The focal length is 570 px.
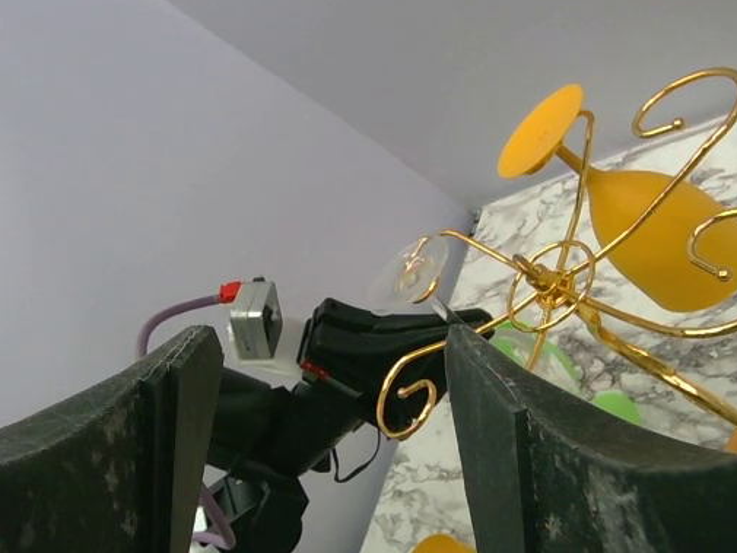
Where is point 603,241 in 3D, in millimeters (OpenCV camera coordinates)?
(165, -25, 406)

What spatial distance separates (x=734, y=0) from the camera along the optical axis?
579 millimetres

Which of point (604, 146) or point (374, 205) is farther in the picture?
point (374, 205)

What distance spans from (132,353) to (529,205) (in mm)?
649

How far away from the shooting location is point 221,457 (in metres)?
0.431

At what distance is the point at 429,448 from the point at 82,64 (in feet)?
2.442

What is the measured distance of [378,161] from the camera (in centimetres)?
102.5

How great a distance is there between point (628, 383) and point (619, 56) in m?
0.386

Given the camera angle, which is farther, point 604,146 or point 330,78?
point 330,78

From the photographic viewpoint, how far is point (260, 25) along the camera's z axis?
85.1cm

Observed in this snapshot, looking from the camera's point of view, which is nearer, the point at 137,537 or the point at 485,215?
the point at 137,537

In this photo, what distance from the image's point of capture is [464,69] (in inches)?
31.10

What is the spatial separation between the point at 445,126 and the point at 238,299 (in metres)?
0.630

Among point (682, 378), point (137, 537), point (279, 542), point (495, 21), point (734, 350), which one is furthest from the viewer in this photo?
point (495, 21)

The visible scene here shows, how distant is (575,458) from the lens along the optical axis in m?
0.066

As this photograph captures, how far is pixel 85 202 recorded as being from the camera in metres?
0.766

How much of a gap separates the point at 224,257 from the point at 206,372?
74.3cm

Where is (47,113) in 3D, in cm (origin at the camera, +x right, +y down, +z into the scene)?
(-43.9, -22.3, 75.9)

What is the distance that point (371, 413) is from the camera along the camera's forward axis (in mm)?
407

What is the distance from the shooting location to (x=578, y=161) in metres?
0.381

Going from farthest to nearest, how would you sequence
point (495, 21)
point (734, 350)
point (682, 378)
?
point (495, 21)
point (734, 350)
point (682, 378)

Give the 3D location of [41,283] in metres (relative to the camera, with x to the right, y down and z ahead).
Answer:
(-0.423, 0.010, 0.723)

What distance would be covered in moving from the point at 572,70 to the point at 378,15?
263mm
